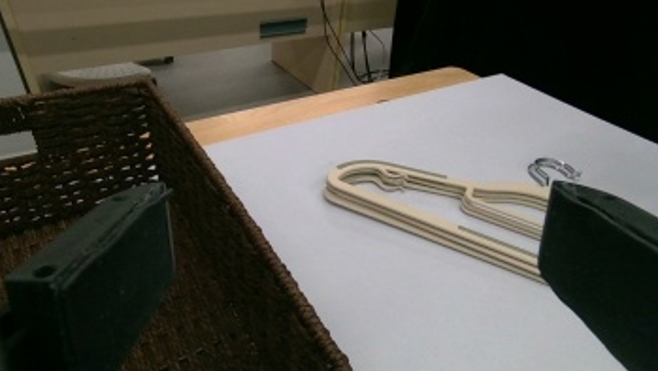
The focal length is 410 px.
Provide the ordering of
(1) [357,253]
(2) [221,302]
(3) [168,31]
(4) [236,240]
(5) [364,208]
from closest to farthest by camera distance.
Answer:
(4) [236,240] → (2) [221,302] → (1) [357,253] → (5) [364,208] → (3) [168,31]

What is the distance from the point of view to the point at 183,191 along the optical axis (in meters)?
0.322

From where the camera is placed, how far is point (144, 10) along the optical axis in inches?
51.01

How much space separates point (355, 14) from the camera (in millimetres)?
1740

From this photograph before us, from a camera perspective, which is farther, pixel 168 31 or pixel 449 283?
pixel 168 31

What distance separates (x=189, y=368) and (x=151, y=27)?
1355 mm

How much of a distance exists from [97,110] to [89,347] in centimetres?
31.7

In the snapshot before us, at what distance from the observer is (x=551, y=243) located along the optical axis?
0.094 meters

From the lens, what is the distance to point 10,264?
1.007 ft

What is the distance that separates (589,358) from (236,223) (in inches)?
10.82

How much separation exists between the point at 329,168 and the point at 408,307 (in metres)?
0.190

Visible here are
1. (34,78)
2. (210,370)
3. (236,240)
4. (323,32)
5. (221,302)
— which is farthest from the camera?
(323,32)

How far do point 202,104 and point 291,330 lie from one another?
5.771 feet

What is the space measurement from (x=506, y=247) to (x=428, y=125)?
0.772 ft

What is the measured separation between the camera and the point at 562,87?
115.2 cm

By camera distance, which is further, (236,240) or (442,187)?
(442,187)

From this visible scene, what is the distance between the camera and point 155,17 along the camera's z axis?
52.24 inches

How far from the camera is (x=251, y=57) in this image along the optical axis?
2.286 m

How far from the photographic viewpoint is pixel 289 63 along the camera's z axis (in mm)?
2130

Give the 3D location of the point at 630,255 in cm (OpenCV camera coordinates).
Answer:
(5.3, 1.2, 7.4)

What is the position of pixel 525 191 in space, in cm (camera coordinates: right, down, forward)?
(21.2, 0.6, 45.1)

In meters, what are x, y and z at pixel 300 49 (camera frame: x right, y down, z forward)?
(-0.143, -0.679, 2.023)

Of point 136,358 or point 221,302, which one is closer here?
point 136,358
